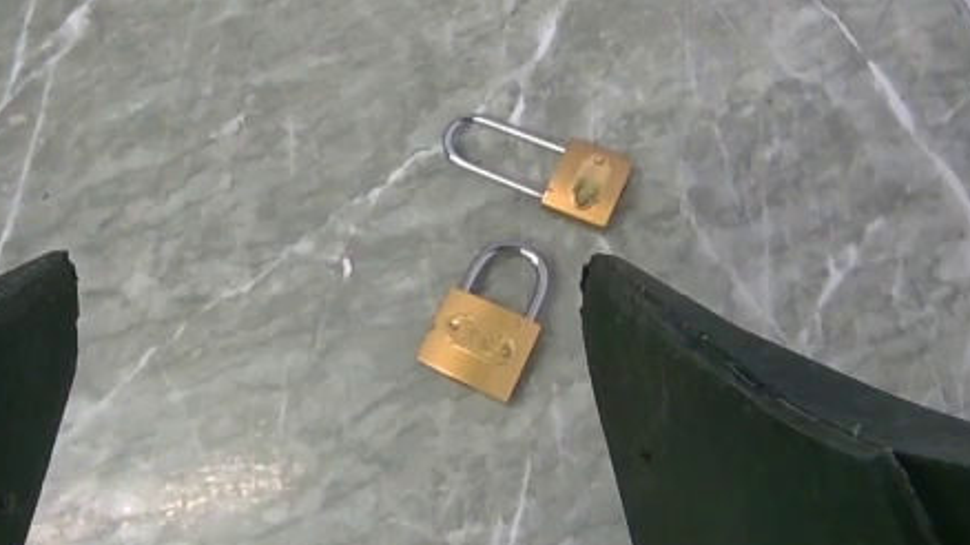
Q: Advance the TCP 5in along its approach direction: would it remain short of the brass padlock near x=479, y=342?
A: no
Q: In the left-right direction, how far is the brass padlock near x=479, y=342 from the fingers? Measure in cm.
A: The lateral offset of the brass padlock near x=479, y=342 from the gripper fingertips is 4.8cm to the right.
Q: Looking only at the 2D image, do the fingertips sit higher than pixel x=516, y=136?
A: No.
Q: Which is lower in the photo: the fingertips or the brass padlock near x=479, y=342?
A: The brass padlock near x=479, y=342 is lower in the photo.
